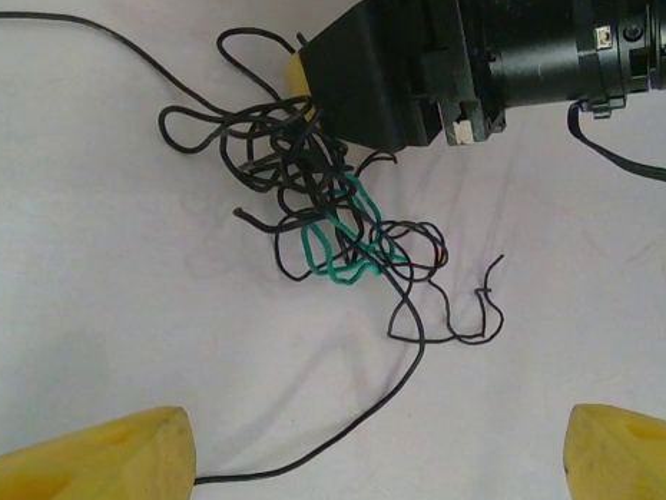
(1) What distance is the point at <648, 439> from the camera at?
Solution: 7.6 centimeters
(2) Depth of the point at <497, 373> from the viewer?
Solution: 30.7 centimeters
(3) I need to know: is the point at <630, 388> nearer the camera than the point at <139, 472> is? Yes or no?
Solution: No
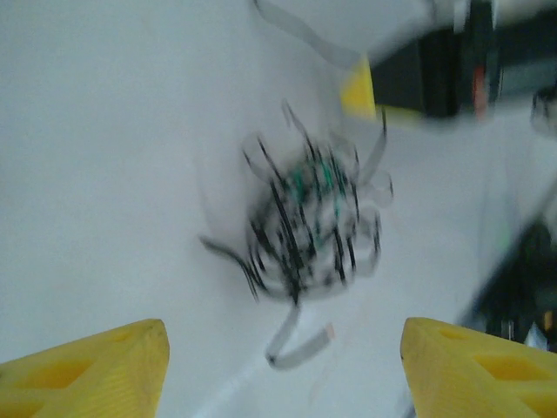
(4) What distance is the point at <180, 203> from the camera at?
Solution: 22.9 centimeters
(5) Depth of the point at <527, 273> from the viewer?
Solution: 40.2 centimeters
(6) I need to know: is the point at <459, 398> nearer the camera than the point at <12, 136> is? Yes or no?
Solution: Yes
